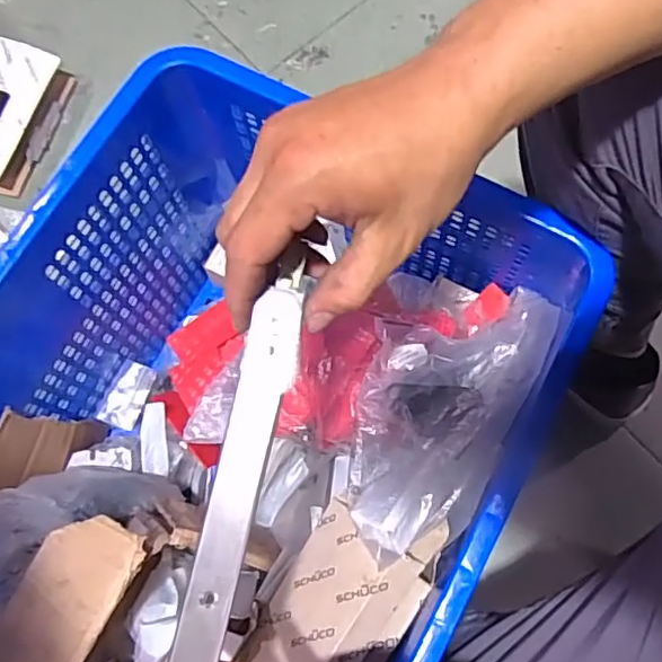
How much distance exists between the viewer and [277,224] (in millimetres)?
281

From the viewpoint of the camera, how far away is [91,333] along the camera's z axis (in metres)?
0.637

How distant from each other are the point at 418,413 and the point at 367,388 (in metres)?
0.043

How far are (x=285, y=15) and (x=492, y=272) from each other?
0.585 meters

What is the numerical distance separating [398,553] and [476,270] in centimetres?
28.5

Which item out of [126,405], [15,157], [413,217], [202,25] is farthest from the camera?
[202,25]

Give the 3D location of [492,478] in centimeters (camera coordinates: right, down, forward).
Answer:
(11.5, 10.6, 44.3)

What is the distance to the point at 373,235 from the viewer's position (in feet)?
0.958

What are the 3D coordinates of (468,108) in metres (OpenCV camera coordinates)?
(0.060, -0.095, 0.278)

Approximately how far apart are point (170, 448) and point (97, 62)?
1.907 ft

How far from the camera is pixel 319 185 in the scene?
270 mm

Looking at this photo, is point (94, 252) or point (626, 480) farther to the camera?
point (626, 480)

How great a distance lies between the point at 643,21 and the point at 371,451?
0.300m

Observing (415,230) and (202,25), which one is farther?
(202,25)

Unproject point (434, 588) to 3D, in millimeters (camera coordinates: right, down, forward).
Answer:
(76, 186, 446)

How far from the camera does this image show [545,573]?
693mm

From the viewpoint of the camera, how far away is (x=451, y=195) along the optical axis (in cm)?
29.3

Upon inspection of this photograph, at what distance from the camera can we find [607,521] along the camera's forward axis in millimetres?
701

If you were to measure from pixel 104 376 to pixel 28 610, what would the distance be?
28.3 cm

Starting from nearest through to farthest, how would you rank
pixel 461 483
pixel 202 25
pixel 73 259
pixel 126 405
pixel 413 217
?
pixel 413 217 < pixel 461 483 < pixel 73 259 < pixel 126 405 < pixel 202 25

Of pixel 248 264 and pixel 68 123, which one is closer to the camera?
pixel 248 264

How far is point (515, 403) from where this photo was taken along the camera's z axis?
46.6 centimetres

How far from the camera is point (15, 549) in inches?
21.10
